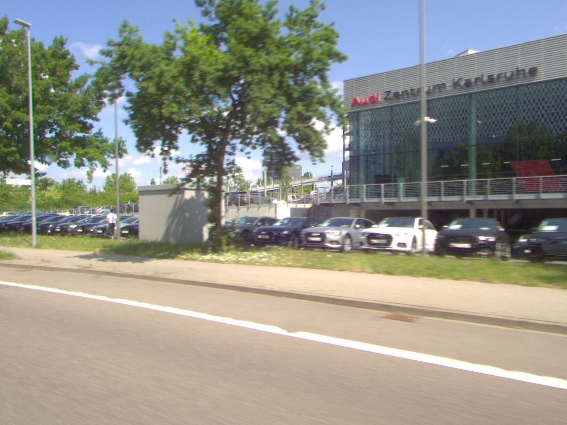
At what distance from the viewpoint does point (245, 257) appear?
41.5ft

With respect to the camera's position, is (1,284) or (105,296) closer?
(105,296)

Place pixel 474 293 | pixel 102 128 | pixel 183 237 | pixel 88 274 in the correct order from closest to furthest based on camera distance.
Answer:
pixel 474 293 → pixel 88 274 → pixel 183 237 → pixel 102 128

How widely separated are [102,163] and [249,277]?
66.0 feet

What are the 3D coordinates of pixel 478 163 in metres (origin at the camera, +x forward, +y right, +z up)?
(42.08, 20.84, 5.10)

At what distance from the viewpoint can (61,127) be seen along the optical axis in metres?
28.7

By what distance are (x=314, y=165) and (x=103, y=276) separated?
23.6 ft

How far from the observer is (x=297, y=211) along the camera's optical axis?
38.3 meters

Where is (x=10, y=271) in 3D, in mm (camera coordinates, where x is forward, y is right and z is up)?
(12061, -8054, -1689)

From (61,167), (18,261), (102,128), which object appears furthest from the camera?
(102,128)

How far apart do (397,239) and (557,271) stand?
17.1 ft

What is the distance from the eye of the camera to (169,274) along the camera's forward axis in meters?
10.4

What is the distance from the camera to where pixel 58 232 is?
1056 inches

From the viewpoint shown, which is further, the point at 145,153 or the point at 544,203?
the point at 544,203

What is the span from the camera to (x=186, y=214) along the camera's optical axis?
60.8 feet

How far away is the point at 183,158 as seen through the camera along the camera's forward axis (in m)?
14.4

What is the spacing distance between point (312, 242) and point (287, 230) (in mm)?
1551

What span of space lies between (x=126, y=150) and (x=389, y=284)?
2365cm

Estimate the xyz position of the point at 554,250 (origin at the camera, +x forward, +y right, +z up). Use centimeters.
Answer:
(1027, 714, -96)

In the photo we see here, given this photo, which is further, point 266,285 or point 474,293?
point 266,285

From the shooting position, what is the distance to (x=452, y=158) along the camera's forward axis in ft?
140

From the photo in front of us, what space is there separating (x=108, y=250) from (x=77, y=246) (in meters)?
2.67

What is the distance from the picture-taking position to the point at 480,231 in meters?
12.1
